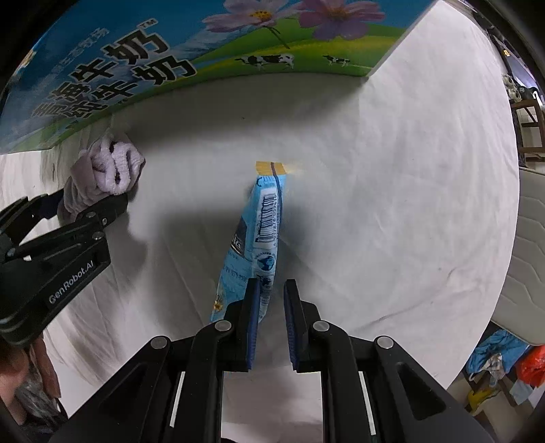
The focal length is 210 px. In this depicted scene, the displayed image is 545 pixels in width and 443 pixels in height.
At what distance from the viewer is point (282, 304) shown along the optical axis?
147 mm

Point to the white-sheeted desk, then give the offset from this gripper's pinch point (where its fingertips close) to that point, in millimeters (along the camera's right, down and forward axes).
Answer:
(409, 170), offset (91, -79, -11)

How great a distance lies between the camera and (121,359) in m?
0.182

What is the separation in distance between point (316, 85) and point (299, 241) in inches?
4.11

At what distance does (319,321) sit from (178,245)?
4.42 inches

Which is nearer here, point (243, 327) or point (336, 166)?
point (243, 327)

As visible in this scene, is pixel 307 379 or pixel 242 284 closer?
pixel 242 284

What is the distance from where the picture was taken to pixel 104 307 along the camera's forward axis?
6.40 inches

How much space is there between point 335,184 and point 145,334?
215mm

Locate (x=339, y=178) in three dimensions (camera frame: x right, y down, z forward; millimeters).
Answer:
(40, -33, 123)

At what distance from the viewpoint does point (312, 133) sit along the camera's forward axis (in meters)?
0.118

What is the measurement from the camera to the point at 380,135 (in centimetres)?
11.5

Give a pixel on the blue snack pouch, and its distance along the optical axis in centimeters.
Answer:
(262, 235), 11.3 centimeters

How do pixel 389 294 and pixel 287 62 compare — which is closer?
pixel 287 62

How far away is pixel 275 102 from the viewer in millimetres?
116

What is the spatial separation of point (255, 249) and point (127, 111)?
0.155 m

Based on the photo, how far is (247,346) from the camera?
69mm

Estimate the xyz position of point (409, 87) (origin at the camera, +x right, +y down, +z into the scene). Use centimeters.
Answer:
(10.0, -10.8, 10.3)

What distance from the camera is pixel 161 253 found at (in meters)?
0.145
